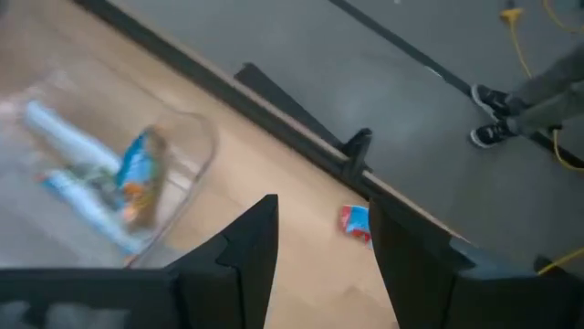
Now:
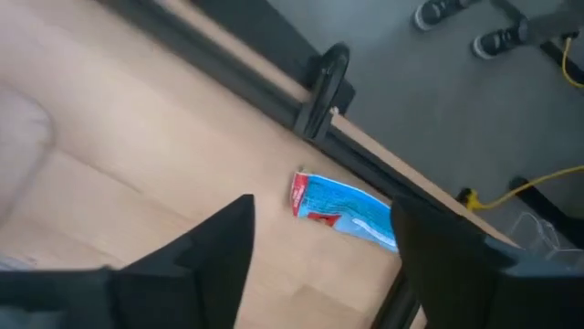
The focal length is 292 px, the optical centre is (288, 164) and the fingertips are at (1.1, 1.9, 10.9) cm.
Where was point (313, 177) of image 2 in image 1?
[354, 207]
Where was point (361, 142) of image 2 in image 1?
[383, 187]
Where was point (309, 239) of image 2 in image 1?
[354, 252]
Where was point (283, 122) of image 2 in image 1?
[334, 174]
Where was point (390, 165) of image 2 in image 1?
[403, 202]
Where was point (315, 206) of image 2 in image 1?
[357, 227]
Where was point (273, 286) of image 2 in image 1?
[329, 286]
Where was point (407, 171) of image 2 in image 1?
[416, 208]
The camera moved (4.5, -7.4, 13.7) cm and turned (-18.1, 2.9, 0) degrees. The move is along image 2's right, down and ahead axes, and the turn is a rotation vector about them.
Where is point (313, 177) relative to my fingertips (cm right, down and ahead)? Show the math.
Match in image 1: (354, 207)
Lens distortion: small
With the camera's turn undone = (354, 207) rotated by (18.1, -2.9, 0) degrees = (339, 114)
Shift in y = 114 − 177 = -63 px
Pixels from centre = 114 − 164 = -50 px
Depth = (focal length × move down − pixels from centre × move ahead) ÷ shift = (292 × (-7.4) − (-50) × 13.7) ÷ (-63) = (-2160.8 − (-685)) ÷ (-63) = -1475.8 ÷ (-63) = 23.4 cm
Right of the camera = (x − centre x) × depth ÷ focal length = (313 − 288) × 23.4 ÷ 292 = 2.0 cm
Down from the camera = (y − centre y) × depth ÷ focal length = (177 − 164) × 23.4 ÷ 292 = 1.0 cm
From the fingertips = (right, down, depth) − fingertips = (2.0, 1.0, 23.4) − (1.1, 1.9, 10.9) = (0.9, -0.9, 12.5) cm
Between the fingers? no
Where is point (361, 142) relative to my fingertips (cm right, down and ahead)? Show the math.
Match in image 1: (383, 187)
Lens distortion: small
With the camera's turn undone = (383, 187) rotated by (18.1, -2.9, 0) degrees = (369, 94)
Shift in y = 94 − 142 = -48 px
Pixels from centre = 94 − 164 = -70 px
Depth = (focal length × move down − pixels from centre × move ahead) ÷ shift = (292 × (-7.4) − (-70) × 13.7) ÷ (-48) = (-2160.8 − (-959)) ÷ (-48) = -1201.8 ÷ (-48) = 25.0 cm
Right of the camera = (x − centre x) × depth ÷ focal length = (361 − 288) × 25.0 ÷ 292 = 6.2 cm
Down from the camera = (y − centre y) × depth ÷ focal length = (142 − 164) × 25.0 ÷ 292 = -1.9 cm
From the fingertips = (right, down, depth) − fingertips = (6.2, -1.9, 25.0) − (1.1, 1.9, 10.9) = (5.1, -3.8, 14.1) cm
Between the fingers? no
